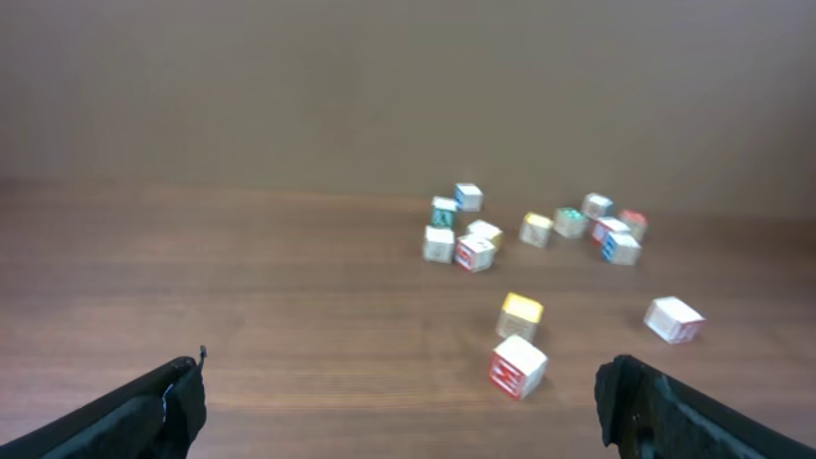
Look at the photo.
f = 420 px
Is the cube @ <519, 361> on the gripper's right or left side?
Answer: right
How far forward must the end effector still travel before its fingertips draw level with the cube @ <519, 361> (centimeters)?
Answer: 17.0
